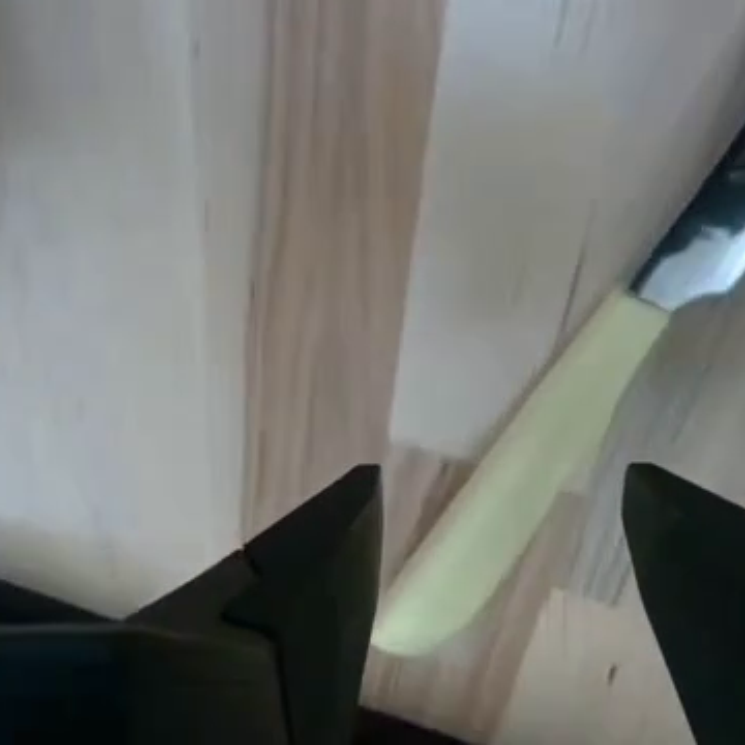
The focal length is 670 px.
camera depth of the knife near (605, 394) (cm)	12.8
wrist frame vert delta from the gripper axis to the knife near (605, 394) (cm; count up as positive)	0.9
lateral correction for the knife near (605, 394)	right
